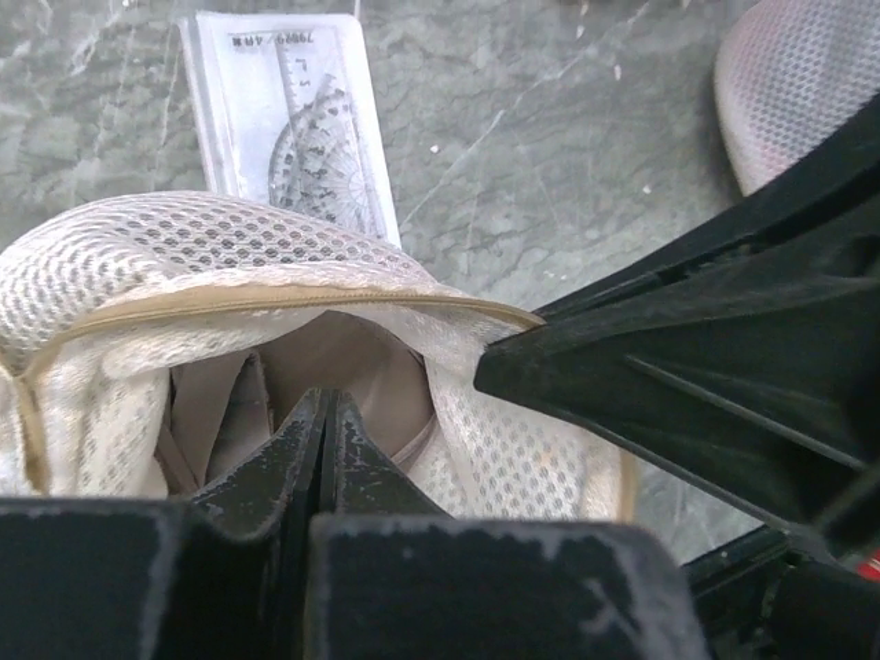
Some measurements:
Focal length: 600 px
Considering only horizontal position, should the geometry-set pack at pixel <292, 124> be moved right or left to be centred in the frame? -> right
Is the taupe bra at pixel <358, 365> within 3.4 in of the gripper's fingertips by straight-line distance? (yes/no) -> yes
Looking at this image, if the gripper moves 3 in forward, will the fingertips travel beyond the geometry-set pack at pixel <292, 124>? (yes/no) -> no
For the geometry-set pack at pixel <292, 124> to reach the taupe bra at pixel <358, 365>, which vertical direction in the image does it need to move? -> down
